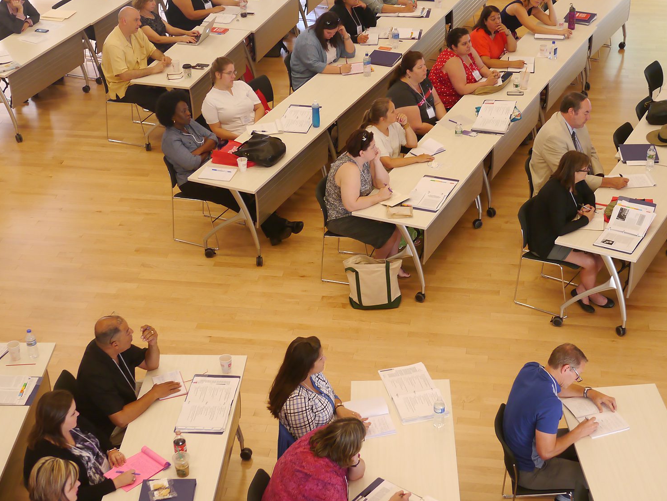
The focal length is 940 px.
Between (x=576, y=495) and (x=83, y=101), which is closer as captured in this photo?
(x=576, y=495)

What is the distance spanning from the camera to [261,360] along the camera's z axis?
21.9 feet

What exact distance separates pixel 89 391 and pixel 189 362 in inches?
25.1

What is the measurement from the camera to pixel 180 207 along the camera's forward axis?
8.57m

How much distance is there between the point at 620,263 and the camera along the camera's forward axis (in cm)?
702

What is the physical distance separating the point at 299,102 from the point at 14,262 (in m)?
2.80

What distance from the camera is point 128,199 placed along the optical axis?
868cm

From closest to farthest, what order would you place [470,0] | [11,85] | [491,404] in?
[491,404]
[11,85]
[470,0]

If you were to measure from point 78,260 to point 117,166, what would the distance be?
5.44 ft

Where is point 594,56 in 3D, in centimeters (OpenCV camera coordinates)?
(305, -226, 1095)

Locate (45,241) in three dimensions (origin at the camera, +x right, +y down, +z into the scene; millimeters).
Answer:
(-2460, -72, 8083)

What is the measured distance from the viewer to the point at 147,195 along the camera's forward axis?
875 centimetres

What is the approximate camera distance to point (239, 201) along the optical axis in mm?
7425

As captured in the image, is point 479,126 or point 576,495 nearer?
point 576,495

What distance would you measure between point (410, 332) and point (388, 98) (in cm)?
211

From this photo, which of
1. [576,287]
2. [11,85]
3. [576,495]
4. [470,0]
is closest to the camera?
[576,495]

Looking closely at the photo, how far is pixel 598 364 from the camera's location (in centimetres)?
651

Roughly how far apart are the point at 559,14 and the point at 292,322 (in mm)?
5254

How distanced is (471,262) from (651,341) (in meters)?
1.61

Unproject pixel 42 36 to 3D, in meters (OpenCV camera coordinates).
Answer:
(-3.01, -2.22, 9.88)

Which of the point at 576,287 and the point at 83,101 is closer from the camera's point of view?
the point at 576,287

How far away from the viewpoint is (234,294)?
7.38 meters

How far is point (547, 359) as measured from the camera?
6571 mm
